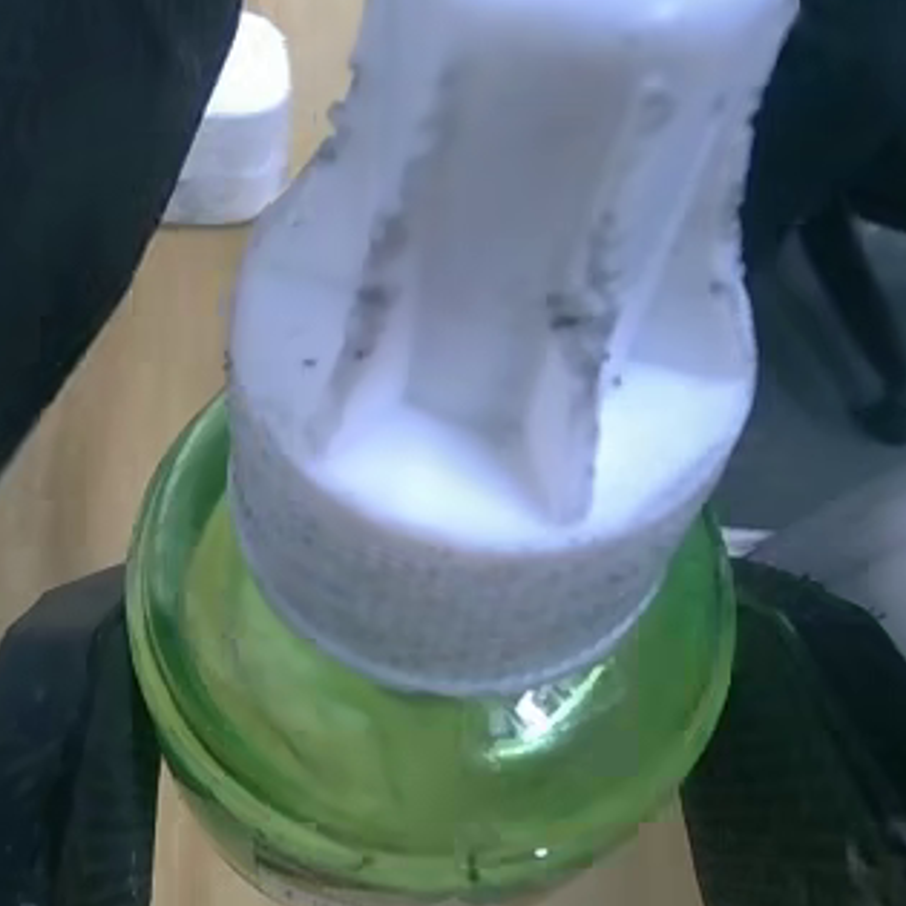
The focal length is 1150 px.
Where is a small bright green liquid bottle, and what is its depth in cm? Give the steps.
Pixel: (383, 809)
Opposite edges: (130, 626), (692, 763)
Size in the image = √((692 − 130)² + (763 − 626)²) = 578 px
True size ≈ 3.7 cm
Depth = focal length × true size / size in the image = 1150 × 3.7 / 578 = 7.4 cm
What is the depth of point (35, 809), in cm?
6.2
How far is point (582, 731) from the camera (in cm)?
7.0
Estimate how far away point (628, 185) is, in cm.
5.1
